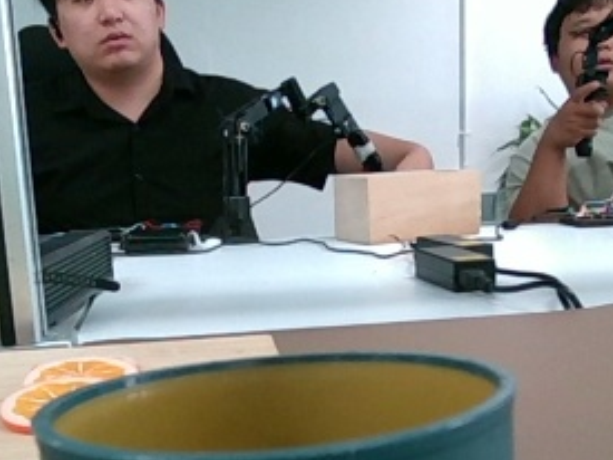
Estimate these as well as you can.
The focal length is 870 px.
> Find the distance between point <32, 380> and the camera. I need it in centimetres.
44.0 cm
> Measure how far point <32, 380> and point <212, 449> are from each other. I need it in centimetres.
30.8 cm
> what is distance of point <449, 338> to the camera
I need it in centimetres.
59.3 cm
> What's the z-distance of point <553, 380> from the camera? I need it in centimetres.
48.0 cm
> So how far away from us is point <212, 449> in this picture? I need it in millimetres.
159 mm
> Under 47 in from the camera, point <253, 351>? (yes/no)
yes
